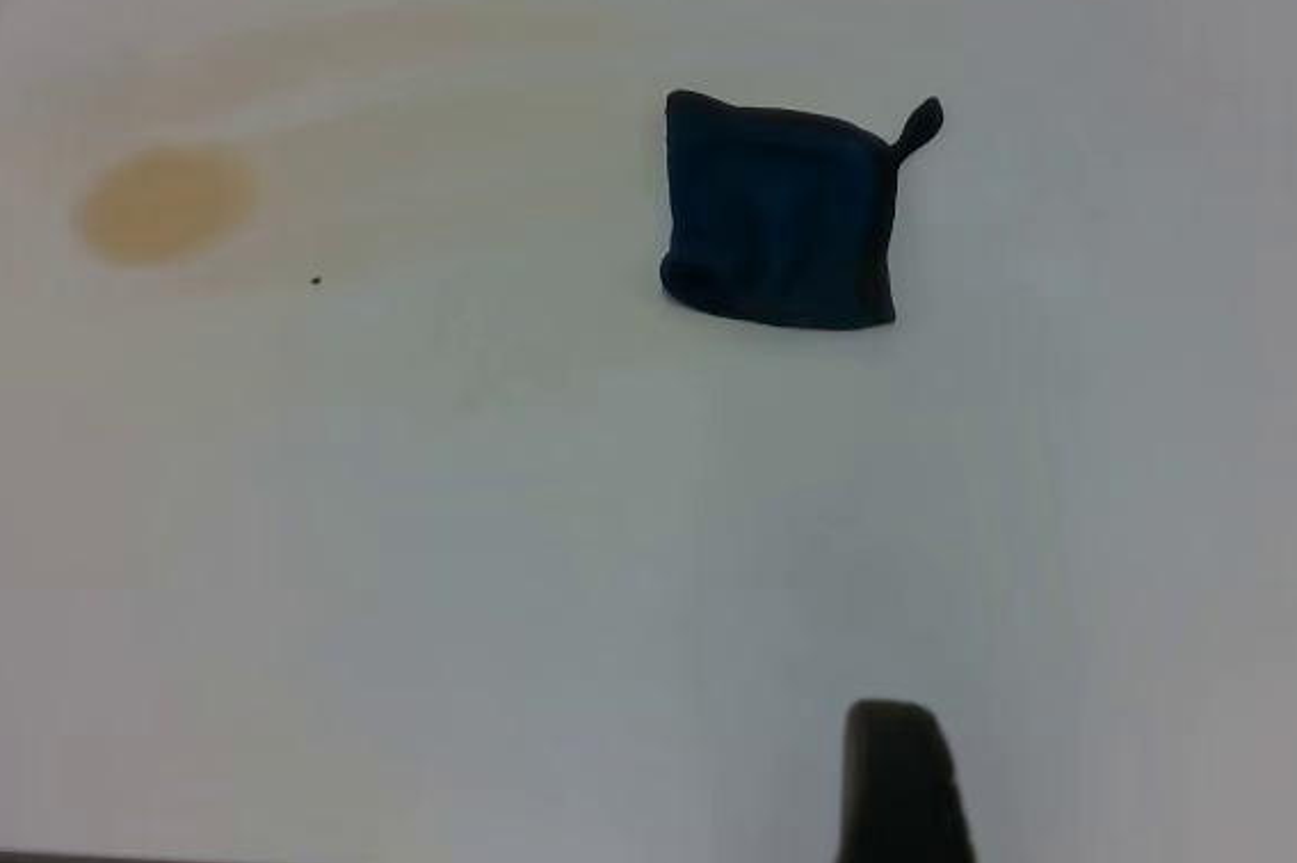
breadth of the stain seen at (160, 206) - 7.6 cm
